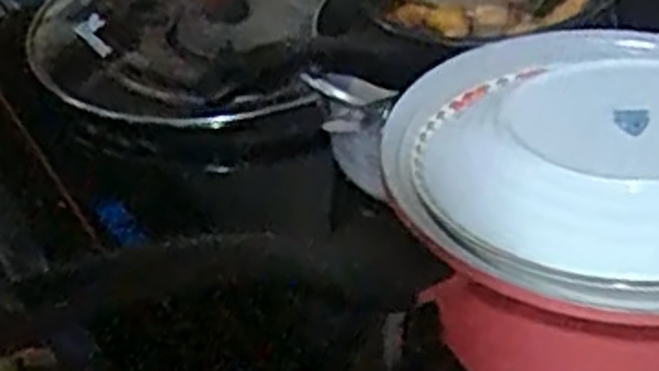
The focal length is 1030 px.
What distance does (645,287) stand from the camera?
0.360 metres

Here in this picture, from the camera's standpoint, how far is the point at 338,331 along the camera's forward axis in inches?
24.13

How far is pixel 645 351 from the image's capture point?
38.7cm

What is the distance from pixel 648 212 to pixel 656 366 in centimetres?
6.5

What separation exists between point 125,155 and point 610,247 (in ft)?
1.441

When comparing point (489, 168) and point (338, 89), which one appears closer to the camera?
point (489, 168)

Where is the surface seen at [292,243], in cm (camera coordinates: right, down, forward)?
(-2.3, 3.7, 65.7)

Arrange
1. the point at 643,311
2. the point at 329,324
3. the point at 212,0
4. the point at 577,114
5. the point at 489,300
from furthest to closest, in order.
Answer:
the point at 212,0 > the point at 329,324 > the point at 577,114 > the point at 489,300 > the point at 643,311

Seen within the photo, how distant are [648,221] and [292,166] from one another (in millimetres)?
329

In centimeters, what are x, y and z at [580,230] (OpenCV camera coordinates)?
(9.3, 1.7, 37.8)

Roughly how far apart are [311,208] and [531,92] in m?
0.224

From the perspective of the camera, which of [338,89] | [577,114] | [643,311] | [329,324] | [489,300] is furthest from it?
[329,324]

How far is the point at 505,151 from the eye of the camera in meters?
0.424

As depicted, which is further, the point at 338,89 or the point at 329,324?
the point at 329,324

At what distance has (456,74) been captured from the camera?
500 millimetres

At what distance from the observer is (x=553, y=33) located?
51.3 cm

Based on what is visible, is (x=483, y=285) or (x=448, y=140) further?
(x=448, y=140)

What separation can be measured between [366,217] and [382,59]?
10.5 centimetres

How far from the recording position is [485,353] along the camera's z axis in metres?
0.440

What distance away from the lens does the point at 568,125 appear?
1.441 feet

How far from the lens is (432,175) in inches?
17.27

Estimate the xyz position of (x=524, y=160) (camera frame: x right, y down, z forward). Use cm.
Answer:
(7.9, -1.0, 41.4)

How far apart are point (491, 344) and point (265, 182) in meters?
0.281
